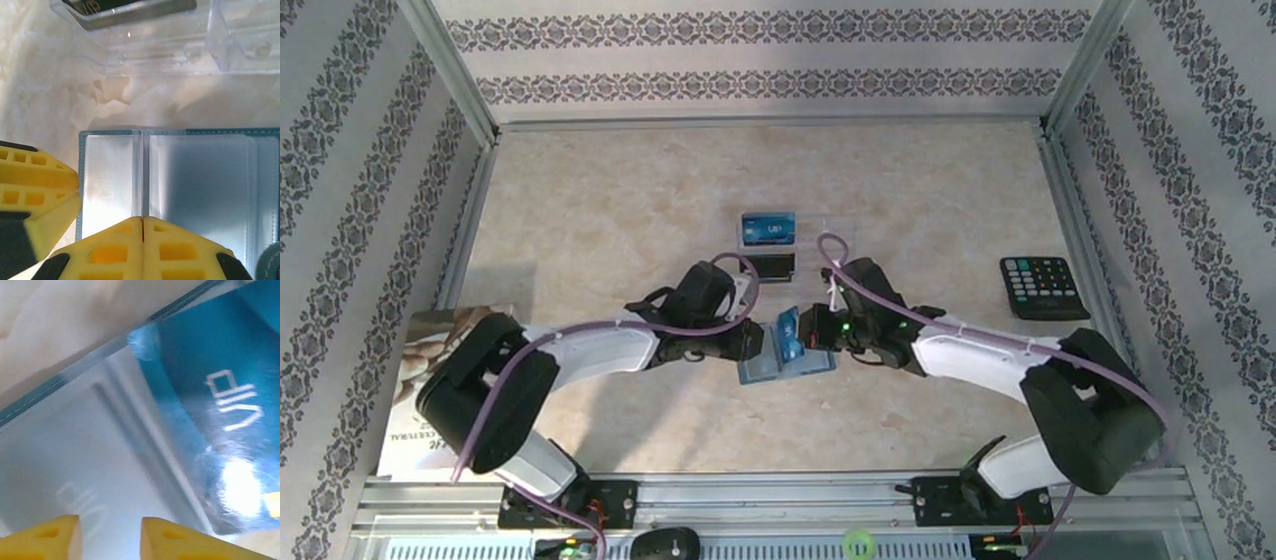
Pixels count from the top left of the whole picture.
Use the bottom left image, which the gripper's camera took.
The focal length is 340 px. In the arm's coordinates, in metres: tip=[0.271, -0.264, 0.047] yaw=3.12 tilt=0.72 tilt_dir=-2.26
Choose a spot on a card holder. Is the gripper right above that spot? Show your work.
Card holder: pixel (10, 484)
Spot straight below the gripper: (76, 516)
Gap right in the image ≈ -0.021 m
Gap up in the image ≈ 0.012 m
Image right, in the arm's axes = (cos(yaw), sin(yaw)) = (cos(3.12), sin(3.12)) = (-1.000, 0.022)
Image up, in the arm's axes = (-sin(yaw), cos(yaw)) = (-0.022, -1.000)
Move = gap right × image right + gap up × image up = -0.021 × (-1.000, 0.022) + 0.012 × (-0.022, -1.000) = (0.021, -0.012) m
Target = tip + move = (0.271, -0.264) + (0.021, -0.012) = (0.292, -0.276) m
Length of the move = √(0.021² + (-0.012)²) = 0.024 m
Lined up (within 0.02 m)? 0.024 ≥ 0.02, so no
